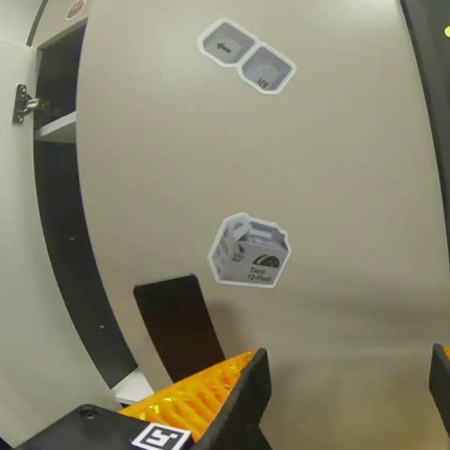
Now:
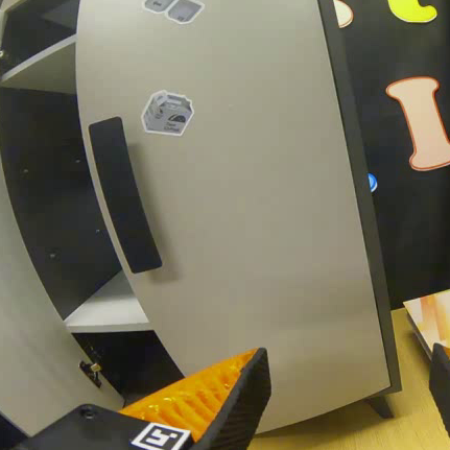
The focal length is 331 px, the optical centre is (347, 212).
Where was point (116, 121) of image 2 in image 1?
moved
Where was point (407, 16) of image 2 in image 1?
out of view
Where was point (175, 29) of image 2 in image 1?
[245, 115]
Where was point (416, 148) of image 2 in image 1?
out of view
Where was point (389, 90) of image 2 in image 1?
out of view
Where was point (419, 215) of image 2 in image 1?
out of view
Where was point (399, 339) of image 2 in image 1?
out of view
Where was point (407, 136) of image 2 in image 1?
out of view
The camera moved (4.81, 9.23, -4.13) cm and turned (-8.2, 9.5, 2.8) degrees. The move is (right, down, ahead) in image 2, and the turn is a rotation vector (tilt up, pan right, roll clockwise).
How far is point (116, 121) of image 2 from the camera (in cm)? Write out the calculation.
Same point in image 1: it moved, so can't triangulate
Depth by eye ≈ 24.2 cm
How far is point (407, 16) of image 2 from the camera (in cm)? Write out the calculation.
Same point in image 1: out of view, so can't triangulate
Depth by eye ≈ 88.2 cm
